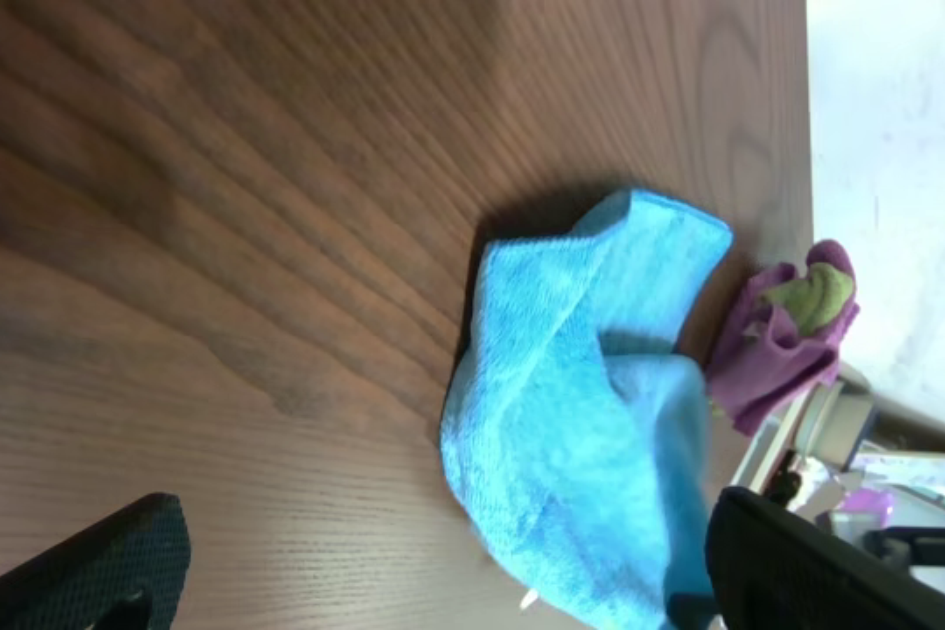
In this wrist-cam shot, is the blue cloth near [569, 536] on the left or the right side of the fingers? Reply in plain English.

Relative to the end effector, the blue cloth near [569, 536] falls on the right.

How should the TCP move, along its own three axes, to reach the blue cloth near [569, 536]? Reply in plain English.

The fingertips will meet the blue cloth near [569, 536] after a gripper-frame move of 6.7 centimetres right, 15.2 centimetres down and 13.5 centimetres forward.

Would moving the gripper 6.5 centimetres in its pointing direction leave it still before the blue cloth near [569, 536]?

yes

